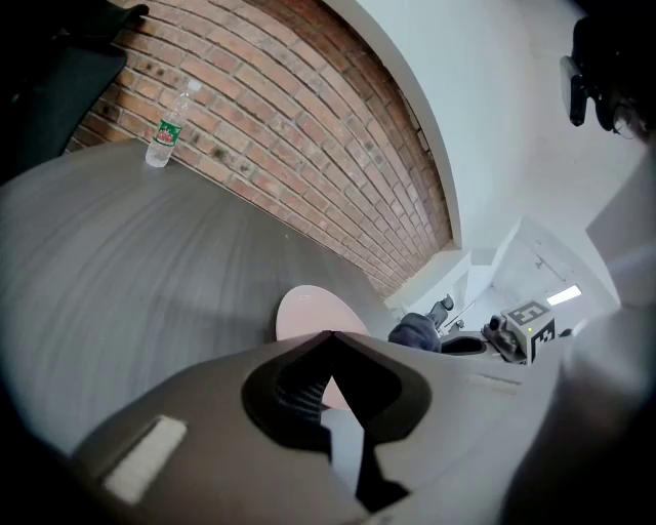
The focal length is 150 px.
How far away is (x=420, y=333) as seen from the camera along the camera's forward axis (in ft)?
0.544

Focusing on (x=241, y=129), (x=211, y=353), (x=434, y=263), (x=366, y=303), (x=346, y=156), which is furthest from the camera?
(x=434, y=263)

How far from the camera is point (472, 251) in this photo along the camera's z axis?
3.559 feet

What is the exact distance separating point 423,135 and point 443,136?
137 mm

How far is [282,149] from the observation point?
42.6 cm

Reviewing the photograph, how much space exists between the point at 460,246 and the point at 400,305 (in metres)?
0.722

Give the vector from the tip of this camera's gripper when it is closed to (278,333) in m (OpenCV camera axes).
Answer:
(-0.080, 0.053, 0.091)

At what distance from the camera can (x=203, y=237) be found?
24.4 cm

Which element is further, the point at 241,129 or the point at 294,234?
the point at 294,234

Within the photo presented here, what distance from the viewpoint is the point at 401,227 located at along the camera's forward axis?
84.8cm

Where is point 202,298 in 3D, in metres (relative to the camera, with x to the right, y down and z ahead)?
(-0.174, 0.055, 0.174)

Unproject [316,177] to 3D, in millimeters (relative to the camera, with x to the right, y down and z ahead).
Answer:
(-48, -298, 526)

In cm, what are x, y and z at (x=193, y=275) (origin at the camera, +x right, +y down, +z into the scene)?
(-20.1, 2.4, 18.4)

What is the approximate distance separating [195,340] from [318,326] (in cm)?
22.1

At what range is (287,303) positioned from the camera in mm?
263

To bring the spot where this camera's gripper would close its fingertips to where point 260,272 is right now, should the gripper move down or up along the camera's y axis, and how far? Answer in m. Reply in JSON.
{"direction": "up", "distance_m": 0.026}

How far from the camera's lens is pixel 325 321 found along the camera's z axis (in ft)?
1.081

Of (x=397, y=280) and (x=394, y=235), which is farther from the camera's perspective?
(x=397, y=280)

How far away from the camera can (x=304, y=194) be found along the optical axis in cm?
55.2

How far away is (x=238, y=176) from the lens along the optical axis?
42.9cm

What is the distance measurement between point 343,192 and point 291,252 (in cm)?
33.6

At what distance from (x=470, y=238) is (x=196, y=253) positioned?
1.620 meters

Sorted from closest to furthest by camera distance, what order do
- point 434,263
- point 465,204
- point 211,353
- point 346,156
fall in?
point 211,353, point 346,156, point 465,204, point 434,263

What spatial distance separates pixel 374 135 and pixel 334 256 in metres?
0.549

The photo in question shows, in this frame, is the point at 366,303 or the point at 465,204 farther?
the point at 465,204

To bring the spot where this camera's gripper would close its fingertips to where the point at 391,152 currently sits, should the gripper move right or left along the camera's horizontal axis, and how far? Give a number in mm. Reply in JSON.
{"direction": "right", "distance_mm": 250}

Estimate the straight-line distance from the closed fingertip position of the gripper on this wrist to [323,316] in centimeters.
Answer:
23.7
